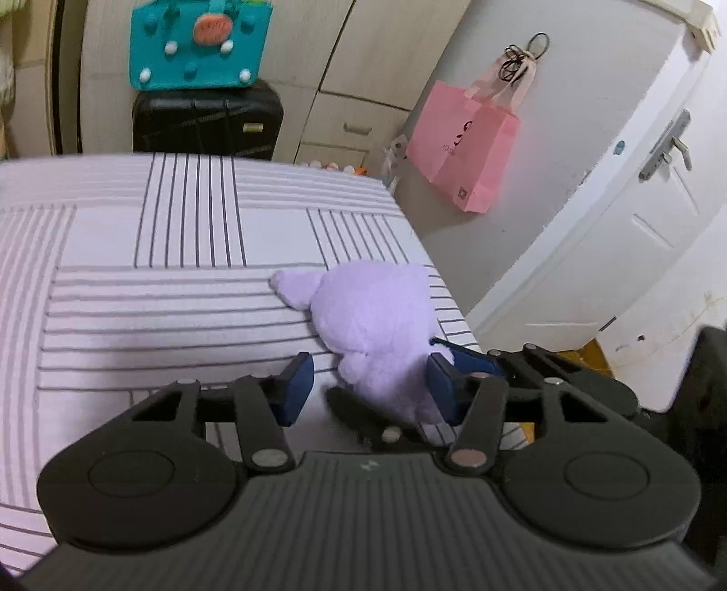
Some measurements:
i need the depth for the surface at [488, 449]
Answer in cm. It's 6.2 centimetres away.
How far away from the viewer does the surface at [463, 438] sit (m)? About 0.068 metres.
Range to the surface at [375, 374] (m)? It's about 0.157 metres away.
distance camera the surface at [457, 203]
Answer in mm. It's roughly 779 millimetres from the lens.
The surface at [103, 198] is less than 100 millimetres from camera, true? no
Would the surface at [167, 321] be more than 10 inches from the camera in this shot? no
